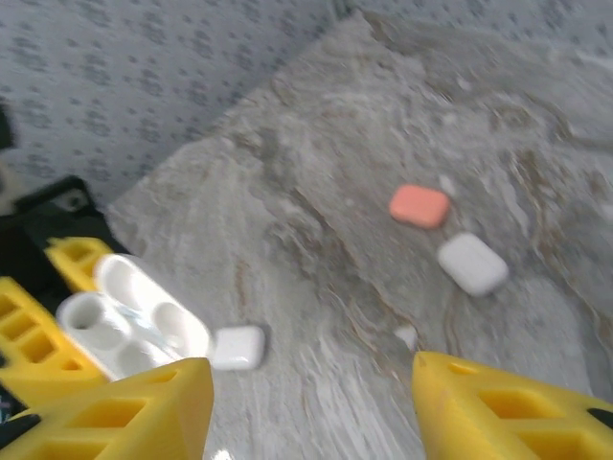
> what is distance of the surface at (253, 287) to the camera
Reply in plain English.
17.3 in.
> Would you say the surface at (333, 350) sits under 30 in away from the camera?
yes
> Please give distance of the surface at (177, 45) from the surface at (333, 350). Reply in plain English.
I'd say 23.0 in.
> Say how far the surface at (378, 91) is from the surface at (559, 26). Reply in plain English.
The distance is about 9.6 in.
